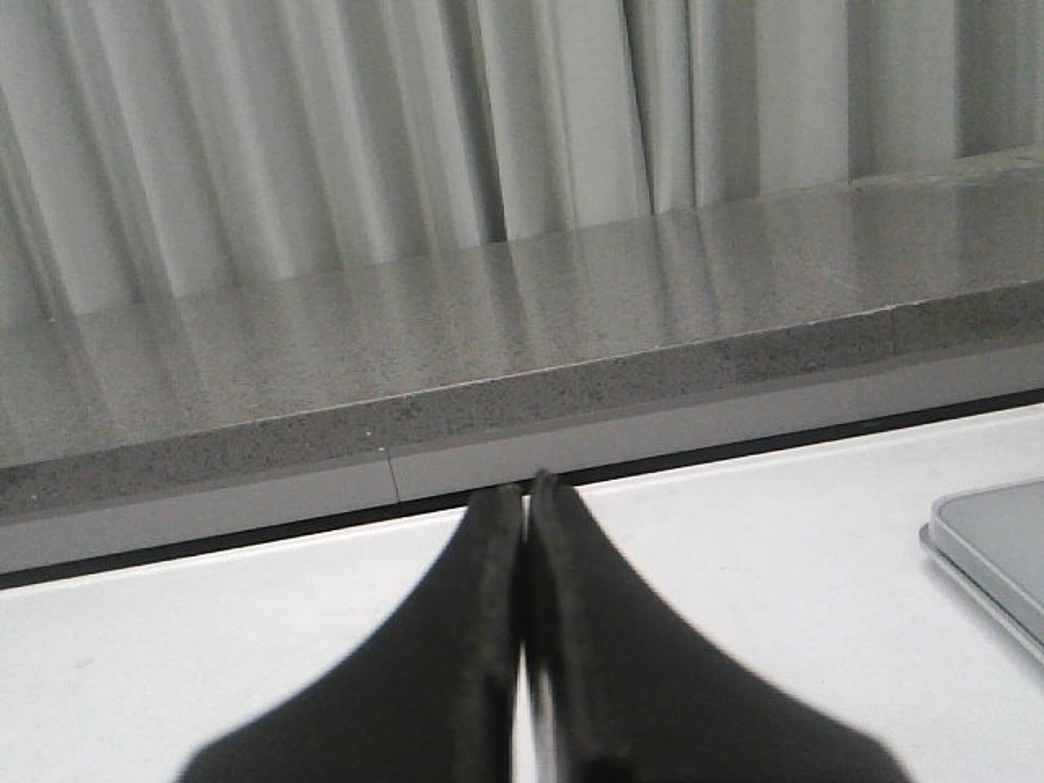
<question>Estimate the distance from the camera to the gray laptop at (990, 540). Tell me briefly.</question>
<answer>Approximately 390 millimetres.</answer>
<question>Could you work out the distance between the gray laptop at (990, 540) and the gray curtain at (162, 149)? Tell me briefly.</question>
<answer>The distance is about 1078 millimetres.</answer>
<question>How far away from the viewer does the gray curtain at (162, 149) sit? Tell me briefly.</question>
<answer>It's 1102 millimetres away.</answer>
